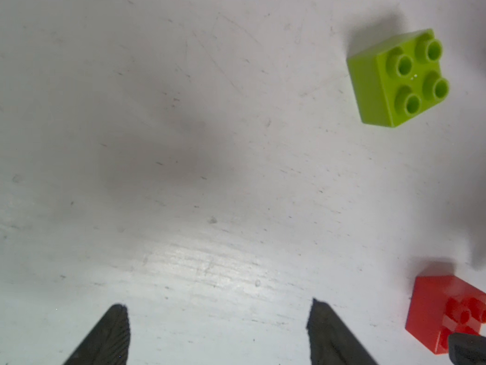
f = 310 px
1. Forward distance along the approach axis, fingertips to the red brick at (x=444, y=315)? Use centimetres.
4.6 cm more.
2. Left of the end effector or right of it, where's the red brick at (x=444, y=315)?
It's right for the red brick at (x=444, y=315).
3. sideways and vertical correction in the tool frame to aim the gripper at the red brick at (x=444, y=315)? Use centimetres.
It's 11.7 cm right and 6.2 cm down.
